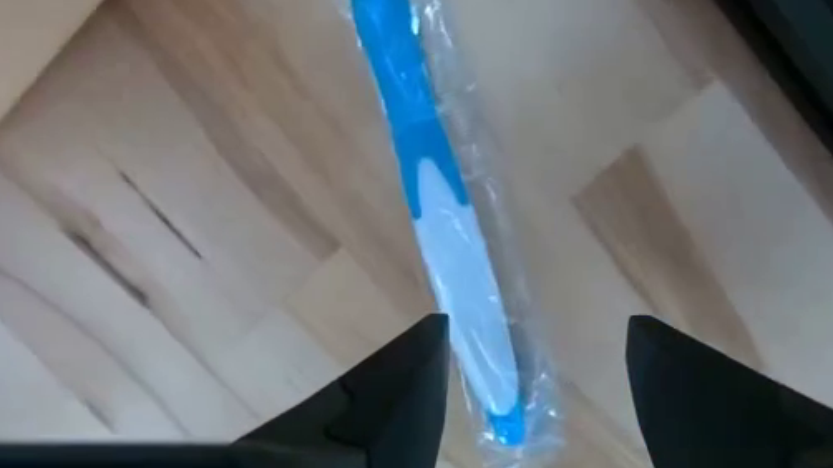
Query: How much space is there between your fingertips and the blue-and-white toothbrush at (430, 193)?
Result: 3.8 cm.
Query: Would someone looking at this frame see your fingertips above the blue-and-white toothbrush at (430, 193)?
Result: No.
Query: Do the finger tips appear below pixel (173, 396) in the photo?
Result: No.
